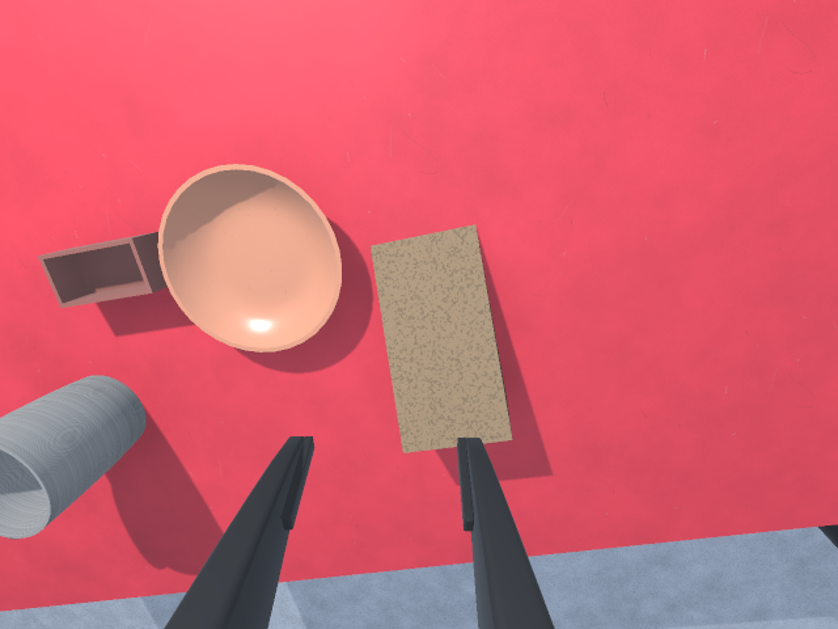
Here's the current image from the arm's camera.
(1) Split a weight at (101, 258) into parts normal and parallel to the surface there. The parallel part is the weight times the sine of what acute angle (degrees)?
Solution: 0°.
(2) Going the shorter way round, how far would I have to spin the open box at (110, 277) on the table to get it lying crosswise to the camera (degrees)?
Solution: 11°.
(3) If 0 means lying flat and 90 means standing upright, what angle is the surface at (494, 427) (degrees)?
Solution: 21°.
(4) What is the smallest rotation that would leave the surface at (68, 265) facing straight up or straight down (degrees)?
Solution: 90°.
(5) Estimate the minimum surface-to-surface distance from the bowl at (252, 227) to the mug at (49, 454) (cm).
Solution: 9.7 cm.
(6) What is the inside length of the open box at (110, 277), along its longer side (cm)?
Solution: 6.3 cm.
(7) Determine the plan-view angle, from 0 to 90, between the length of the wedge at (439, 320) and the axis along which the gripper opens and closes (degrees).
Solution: 77°.
